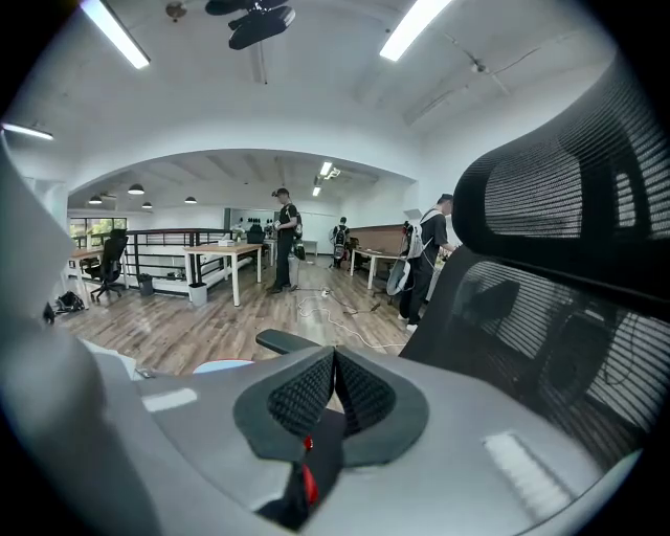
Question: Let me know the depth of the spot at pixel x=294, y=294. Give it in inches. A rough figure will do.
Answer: 102 inches.

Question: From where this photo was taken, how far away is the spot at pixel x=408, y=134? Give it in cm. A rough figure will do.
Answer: 221 centimetres.

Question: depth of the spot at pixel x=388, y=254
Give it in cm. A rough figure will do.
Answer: 331 centimetres.

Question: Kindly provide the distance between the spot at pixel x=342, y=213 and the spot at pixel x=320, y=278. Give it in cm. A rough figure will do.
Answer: 299 centimetres.

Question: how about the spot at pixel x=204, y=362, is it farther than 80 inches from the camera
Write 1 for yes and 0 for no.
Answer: 0

